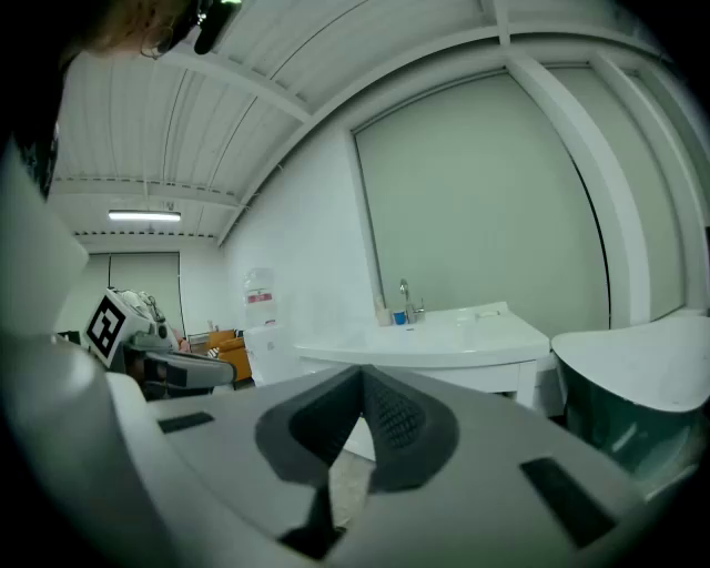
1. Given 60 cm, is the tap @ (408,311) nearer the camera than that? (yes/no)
no
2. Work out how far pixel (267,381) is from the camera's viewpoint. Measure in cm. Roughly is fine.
107 cm, roughly.
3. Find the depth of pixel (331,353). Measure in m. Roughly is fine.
0.67 m.
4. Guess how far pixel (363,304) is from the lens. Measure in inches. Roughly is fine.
Maybe 44 in.
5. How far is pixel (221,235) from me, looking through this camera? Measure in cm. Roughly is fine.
301 cm from the camera.
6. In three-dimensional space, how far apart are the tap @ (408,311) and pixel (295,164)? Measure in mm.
It comes to 1896 mm.
